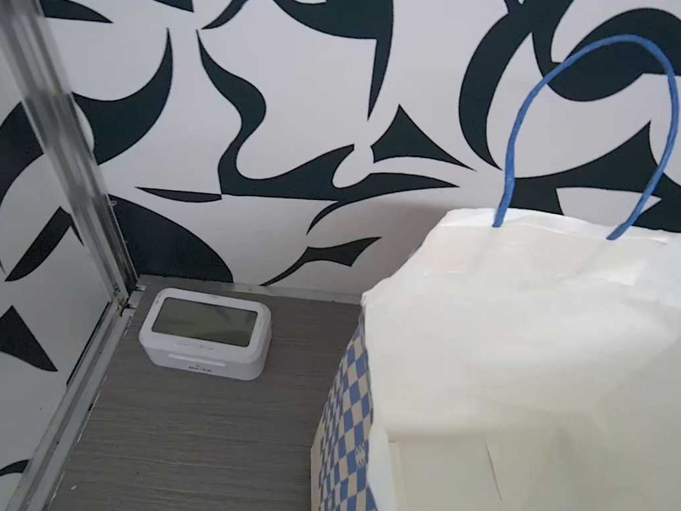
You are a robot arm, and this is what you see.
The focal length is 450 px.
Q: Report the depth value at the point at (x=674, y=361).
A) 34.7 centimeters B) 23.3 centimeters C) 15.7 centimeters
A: A) 34.7 centimeters
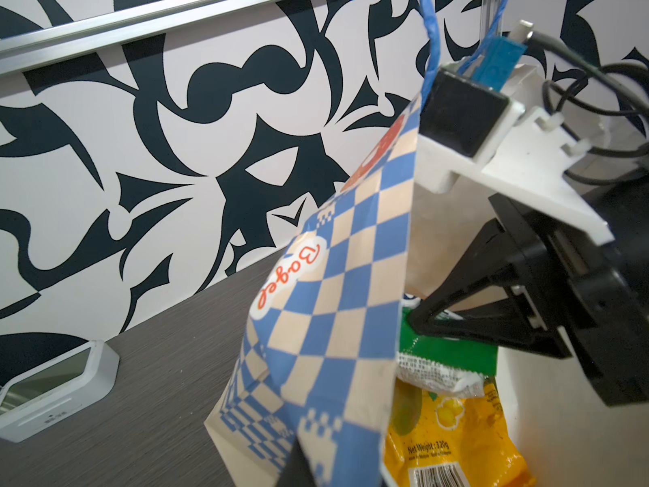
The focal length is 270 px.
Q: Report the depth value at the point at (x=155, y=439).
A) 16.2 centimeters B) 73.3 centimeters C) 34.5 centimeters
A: C) 34.5 centimeters
